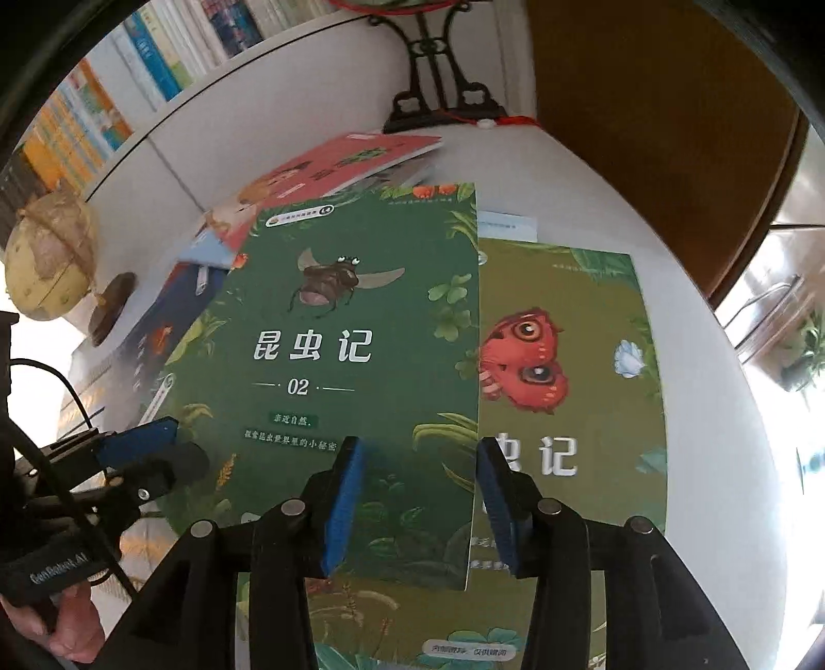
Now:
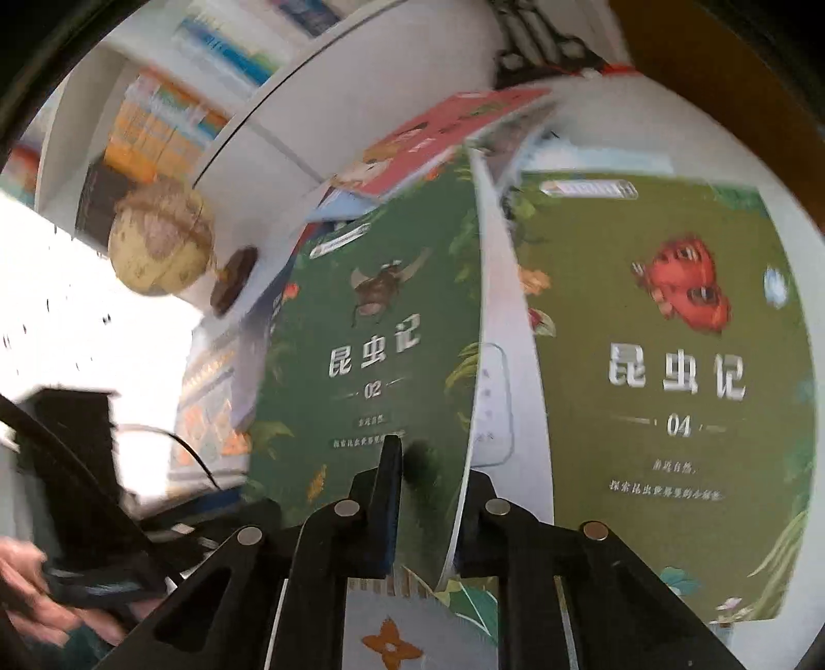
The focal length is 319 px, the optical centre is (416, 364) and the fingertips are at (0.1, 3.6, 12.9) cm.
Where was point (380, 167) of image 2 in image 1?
[250, 210]
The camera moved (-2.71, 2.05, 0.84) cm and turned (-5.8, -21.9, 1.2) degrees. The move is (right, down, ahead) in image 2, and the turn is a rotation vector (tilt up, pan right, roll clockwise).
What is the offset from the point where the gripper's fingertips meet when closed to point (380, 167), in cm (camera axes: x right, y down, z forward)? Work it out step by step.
Match in image 1: (250, 210)
Lens distortion: too large to triangulate
Depth by eye: about 26.3 cm
Right of the camera: about -3.5 cm
Down from the camera: about -19.0 cm
From the fingertips = (right, down, depth) - fingertips = (-3.5, -19.0, 26.3) - (0.1, 3.6, 12.9) = (-3.6, -22.6, 13.4) cm
Between the fingers? no
